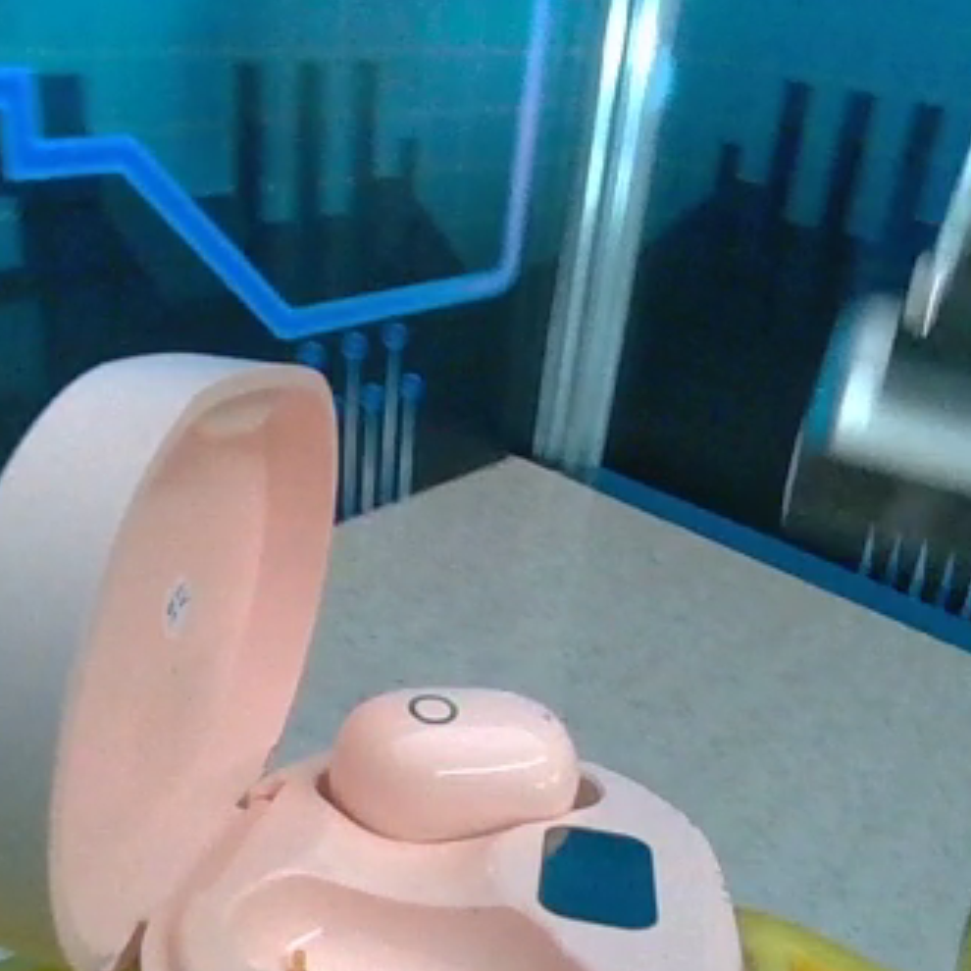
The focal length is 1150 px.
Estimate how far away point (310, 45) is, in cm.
62.1
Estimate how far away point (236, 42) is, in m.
0.588
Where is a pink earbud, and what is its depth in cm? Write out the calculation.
Position in the image: (451, 754)
Opposite edges: (326, 772), (579, 757)
Size in pixels = √((579 - 326)² + (772 - 757)²) = 253 px
Actual size ≈ 2.1 cm
Depth = focal length · actual size / size in pixels = 1150 · 2.1 / 253 = 9.5 cm
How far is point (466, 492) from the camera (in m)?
0.850
